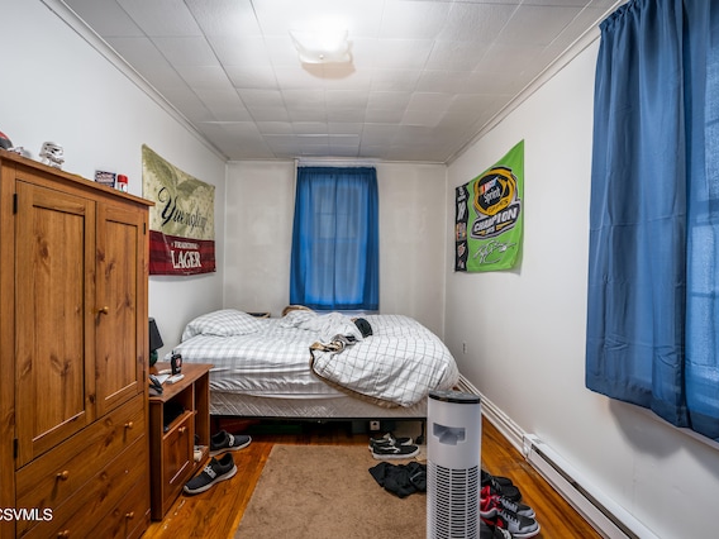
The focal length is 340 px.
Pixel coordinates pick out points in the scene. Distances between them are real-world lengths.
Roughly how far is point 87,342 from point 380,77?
7.25ft

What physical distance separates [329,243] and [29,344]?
325 cm

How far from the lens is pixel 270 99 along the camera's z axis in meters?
2.59

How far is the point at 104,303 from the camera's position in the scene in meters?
1.30

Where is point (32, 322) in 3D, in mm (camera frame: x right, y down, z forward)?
(-1001, 160, 991)

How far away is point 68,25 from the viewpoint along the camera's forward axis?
1.68 metres

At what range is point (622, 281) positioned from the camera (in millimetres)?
1524

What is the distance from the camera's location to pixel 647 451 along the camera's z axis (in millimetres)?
1482

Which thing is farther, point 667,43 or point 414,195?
point 414,195

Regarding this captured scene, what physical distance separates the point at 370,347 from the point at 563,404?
1220mm

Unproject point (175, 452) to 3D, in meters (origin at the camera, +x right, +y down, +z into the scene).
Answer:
(-1.00, 0.99, 1.79)

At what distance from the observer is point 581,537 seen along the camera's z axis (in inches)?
64.0

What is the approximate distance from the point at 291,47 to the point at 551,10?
1366 mm

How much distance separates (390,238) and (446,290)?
95 centimetres

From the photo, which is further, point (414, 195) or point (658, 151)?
point (414, 195)

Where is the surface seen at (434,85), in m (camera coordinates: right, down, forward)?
(0.52, -1.30, 2.39)

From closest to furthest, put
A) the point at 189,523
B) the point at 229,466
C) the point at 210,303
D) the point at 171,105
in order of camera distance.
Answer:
1. the point at 189,523
2. the point at 229,466
3. the point at 171,105
4. the point at 210,303

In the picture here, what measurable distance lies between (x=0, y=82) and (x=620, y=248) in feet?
9.04

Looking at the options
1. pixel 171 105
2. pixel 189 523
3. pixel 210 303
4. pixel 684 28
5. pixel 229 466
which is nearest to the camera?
pixel 684 28

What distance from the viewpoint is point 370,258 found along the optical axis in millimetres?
4136

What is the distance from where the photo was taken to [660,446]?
4.67 ft

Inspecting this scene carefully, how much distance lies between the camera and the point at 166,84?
2.35m

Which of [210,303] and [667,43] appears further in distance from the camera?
[210,303]
